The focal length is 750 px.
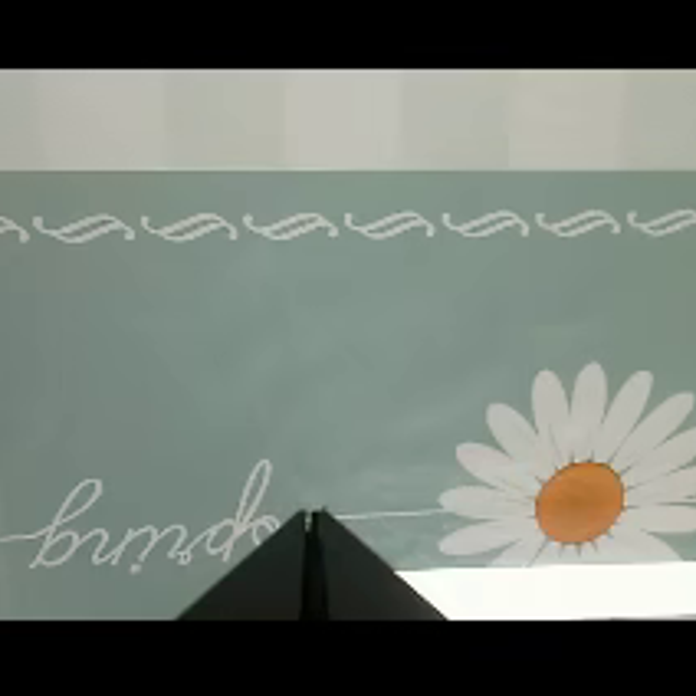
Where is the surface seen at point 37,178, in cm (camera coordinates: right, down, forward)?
(-11.1, -6.1, 26.7)

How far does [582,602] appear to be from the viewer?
1.188 ft

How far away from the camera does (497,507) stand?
0.339 metres

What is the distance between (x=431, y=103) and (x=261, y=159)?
6.7cm

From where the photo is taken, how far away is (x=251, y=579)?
0.145 metres

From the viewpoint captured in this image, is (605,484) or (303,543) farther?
(605,484)

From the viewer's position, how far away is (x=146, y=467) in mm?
302

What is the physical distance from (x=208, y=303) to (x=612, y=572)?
229mm

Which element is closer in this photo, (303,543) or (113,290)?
(303,543)

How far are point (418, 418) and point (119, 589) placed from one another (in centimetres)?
14.8

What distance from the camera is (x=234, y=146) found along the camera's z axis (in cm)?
27.8

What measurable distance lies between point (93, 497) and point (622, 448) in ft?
0.758

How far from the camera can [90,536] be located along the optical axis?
0.306 meters

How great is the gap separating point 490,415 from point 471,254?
0.230 ft

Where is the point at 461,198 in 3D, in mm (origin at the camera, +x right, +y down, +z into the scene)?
(44, -58, 299)

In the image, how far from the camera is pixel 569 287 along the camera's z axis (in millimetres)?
316

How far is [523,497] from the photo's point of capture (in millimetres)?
340

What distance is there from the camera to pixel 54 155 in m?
0.266

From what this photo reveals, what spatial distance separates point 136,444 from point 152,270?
0.234 ft

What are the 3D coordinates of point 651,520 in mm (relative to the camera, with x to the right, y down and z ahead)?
(141, 81, 357)

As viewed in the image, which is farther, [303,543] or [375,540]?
[375,540]
